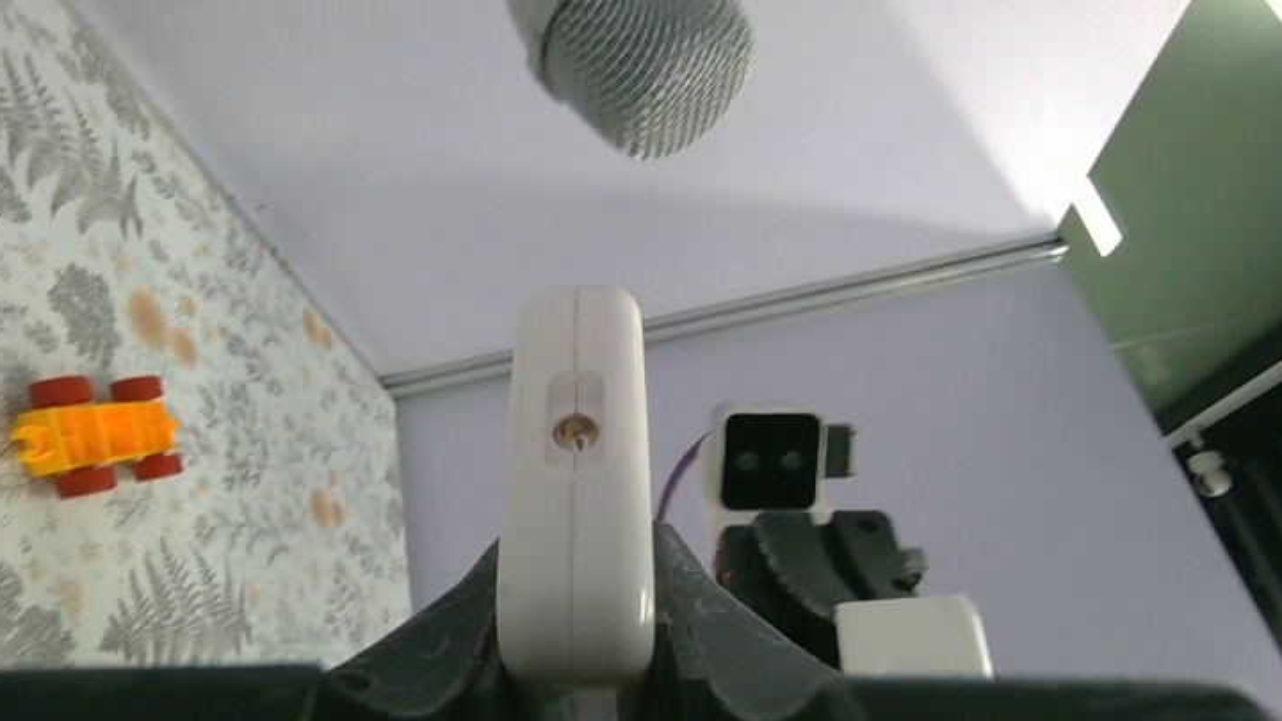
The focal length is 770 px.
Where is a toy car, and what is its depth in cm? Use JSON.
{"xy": [75, 435], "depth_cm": 39.1}
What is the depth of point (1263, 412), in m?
2.123
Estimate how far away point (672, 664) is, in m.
0.084
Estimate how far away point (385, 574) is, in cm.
86.7
